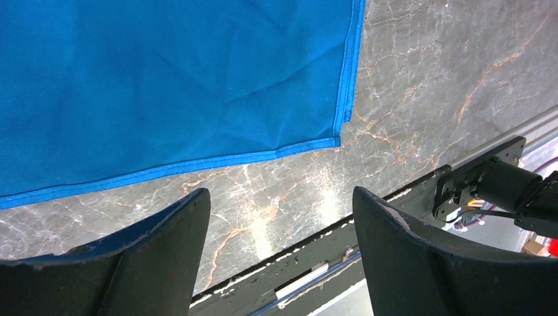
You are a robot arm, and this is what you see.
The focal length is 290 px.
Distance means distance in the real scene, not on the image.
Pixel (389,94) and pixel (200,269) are 237 millimetres apart.
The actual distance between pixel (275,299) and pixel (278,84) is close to 234 millimetres.
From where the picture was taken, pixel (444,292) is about 64 millimetres away.
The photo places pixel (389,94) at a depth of 273 millimetres.
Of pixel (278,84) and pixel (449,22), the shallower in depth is pixel (278,84).
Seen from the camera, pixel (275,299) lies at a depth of 313 millimetres.
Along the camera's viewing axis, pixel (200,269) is 247 millimetres out.
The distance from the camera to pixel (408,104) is 292 millimetres.
